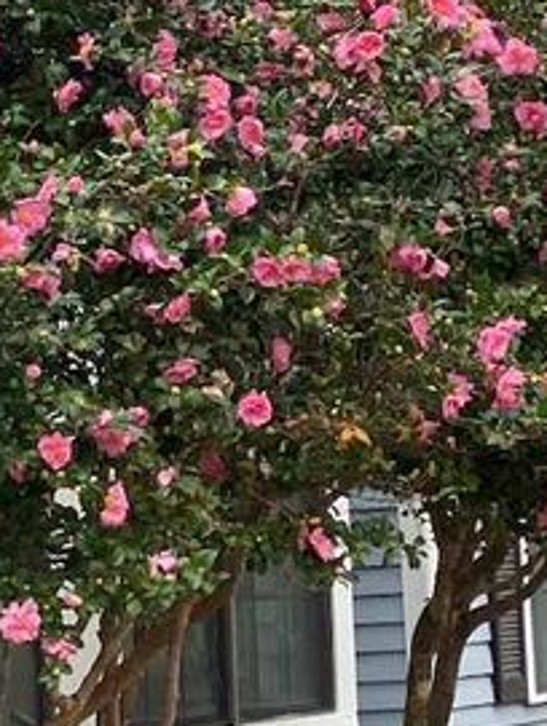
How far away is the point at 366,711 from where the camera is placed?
478 inches

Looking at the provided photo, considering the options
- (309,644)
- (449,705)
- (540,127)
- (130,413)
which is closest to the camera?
(130,413)

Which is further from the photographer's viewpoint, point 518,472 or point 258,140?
point 518,472

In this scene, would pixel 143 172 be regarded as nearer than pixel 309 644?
Yes

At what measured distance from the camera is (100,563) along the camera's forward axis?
5521mm

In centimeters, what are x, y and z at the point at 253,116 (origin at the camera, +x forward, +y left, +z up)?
(596, 5, 57)

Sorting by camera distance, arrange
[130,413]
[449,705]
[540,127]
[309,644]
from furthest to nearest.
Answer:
[309,644] > [449,705] > [540,127] > [130,413]

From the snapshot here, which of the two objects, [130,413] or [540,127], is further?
[540,127]

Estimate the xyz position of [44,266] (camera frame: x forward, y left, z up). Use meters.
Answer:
(5.26, 0.47, 0.20)

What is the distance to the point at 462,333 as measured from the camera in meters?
6.02

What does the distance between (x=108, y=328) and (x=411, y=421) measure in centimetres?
93

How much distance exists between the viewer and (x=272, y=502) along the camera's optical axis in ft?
20.7

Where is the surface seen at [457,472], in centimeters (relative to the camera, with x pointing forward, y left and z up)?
(700, -49, -29)

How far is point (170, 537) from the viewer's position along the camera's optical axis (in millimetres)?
5686

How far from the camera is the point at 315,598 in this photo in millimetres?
11206

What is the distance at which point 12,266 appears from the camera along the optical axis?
17.0 feet

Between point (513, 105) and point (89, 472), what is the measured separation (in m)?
1.66

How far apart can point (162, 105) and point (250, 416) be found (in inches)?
27.6

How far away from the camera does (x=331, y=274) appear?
18.6ft

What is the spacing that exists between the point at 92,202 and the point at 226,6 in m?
0.97

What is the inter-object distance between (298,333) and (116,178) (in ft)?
2.28

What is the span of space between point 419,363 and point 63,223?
3.59 ft

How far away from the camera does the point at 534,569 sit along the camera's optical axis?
919 centimetres
